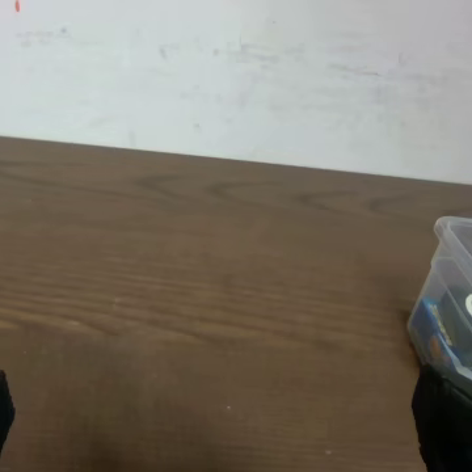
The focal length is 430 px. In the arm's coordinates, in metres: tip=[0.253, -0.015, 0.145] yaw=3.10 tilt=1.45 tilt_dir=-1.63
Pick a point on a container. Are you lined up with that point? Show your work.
Container: at (462, 243)
Where the gripper would land if lowered straight down: below the image
Error right in the image ≈ 0.188 m
Error up in the image ≈ 0.179 m
Image right, in the arm's axes = (cos(yaw), sin(yaw)) = (cos(3.10), sin(3.10)) = (-0.999, 0.042)
Image up, in the arm's axes = (-sin(yaw), cos(yaw)) = (-0.042, -0.999)
Move = error right × image right + error up × image up = 0.188 × (-0.999, 0.042) + 0.179 × (-0.042, -0.999) = (-0.195, -0.171) m
Goal = tip + move = (0.253, -0.015) + (-0.195, -0.171) = (0.058, -0.186) m
Distance to move = √((-0.195)² + (-0.171)²) = 0.259 m
Lined up (within 0.02 m)? 0.259 ≥ 0.02, so no
